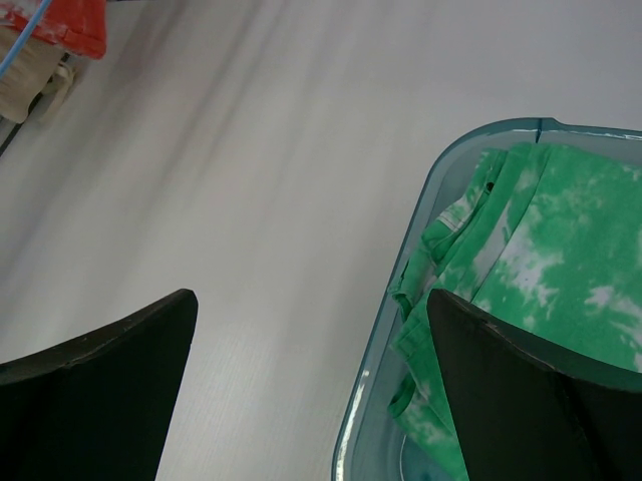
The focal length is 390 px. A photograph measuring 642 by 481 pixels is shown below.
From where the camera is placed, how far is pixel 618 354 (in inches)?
9.51

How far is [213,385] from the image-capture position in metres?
0.41

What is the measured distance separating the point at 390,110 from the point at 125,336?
17.53 inches

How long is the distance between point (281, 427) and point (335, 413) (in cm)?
5.4

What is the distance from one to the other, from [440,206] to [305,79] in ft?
1.04

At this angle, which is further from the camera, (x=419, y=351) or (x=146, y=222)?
(x=146, y=222)

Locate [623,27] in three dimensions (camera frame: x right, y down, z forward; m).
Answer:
(0.334, -0.239, 0.430)

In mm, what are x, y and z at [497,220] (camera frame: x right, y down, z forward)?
(132, -17, 293)

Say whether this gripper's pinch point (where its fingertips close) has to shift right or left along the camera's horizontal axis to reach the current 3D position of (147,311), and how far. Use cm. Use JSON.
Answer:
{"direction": "left", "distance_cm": 4.7}

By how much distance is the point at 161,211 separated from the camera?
525 millimetres

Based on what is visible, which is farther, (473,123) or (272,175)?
(272,175)

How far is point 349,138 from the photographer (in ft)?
1.57

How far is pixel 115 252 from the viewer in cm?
52.1

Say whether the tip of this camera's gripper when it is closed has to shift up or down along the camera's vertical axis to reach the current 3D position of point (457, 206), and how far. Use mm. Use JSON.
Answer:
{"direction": "up", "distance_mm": 49}

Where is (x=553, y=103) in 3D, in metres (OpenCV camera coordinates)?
(0.250, -0.151, 0.418)

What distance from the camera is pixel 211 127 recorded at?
56.0 cm

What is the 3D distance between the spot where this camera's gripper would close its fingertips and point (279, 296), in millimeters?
281

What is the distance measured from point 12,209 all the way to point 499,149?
0.71m

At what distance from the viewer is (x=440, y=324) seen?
13.6cm

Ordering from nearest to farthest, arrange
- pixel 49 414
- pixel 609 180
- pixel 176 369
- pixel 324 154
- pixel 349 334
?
pixel 49 414 < pixel 176 369 < pixel 609 180 < pixel 349 334 < pixel 324 154

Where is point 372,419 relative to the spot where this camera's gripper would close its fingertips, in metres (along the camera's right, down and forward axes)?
(0.043, 0.113, 0.148)

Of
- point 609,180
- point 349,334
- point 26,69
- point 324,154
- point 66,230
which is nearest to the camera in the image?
point 609,180

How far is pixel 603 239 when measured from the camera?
0.26 m

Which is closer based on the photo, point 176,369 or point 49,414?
point 49,414

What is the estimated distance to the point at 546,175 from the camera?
11.67 inches

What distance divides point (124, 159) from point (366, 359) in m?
0.49

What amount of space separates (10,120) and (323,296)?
28.01 inches
